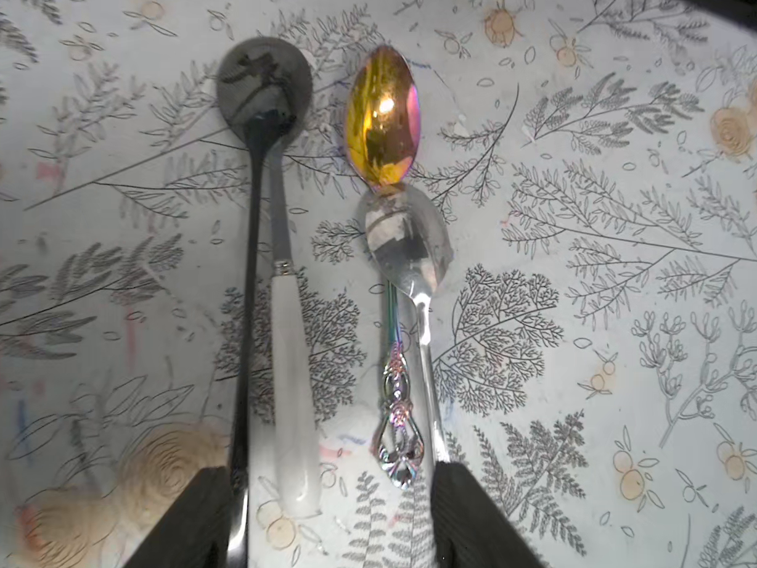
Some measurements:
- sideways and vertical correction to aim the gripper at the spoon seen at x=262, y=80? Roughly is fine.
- 25 mm left and 68 mm up
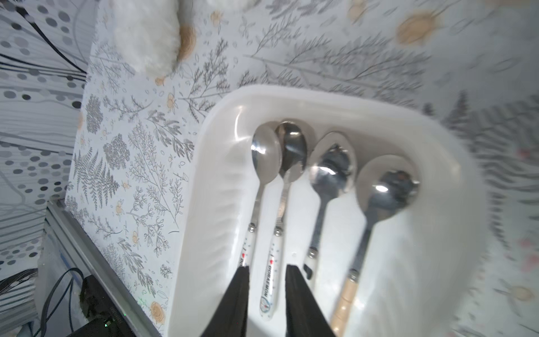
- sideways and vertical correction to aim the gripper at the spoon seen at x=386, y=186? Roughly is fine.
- 78 mm right and 22 mm up
